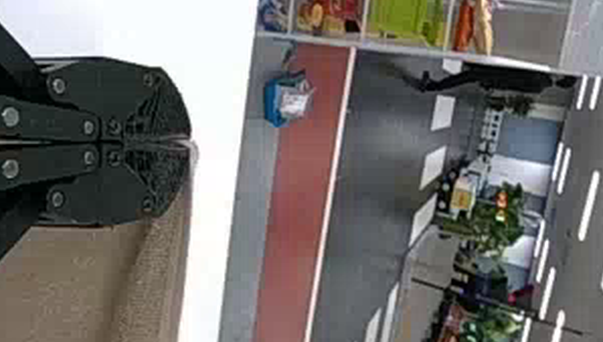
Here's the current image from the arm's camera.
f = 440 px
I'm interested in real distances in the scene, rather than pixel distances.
<question>Give an estimate of the distance between the point at <272, 126> and the point at <235, 249>. Tell me briefly.</question>
<answer>About 0.67 meters, straight-line.</answer>
<question>Which sits further from the lens, the point at <389, 177> or the point at <235, 249>? Tell me briefly.</question>
<answer>That's the point at <389, 177>.</answer>
<question>Between the point at <308, 243> and the point at <401, 207>, which is further from where the shot was taken? Tell me briefly.</question>
<answer>That's the point at <401, 207>.</answer>
<question>Figure out the depth difference between the point at <519, 162> and the closer point at <272, 126>
Tell me briefly.</question>
<answer>Roughly 11.79 meters.</answer>
<question>Less than 2 meters from the camera: is that where the point at <253, 334> is? (Y/N)</question>
<answer>N</answer>
<question>what's the real distance the point at <401, 207> to the point at <308, 243>
Tell me briefly.</question>
<answer>Roughly 2.92 meters in a straight line.</answer>
<question>What distance separates the point at <253, 334> from the point at <519, 162>? Tell me briefly.</question>
<answer>approx 13.70 meters</answer>
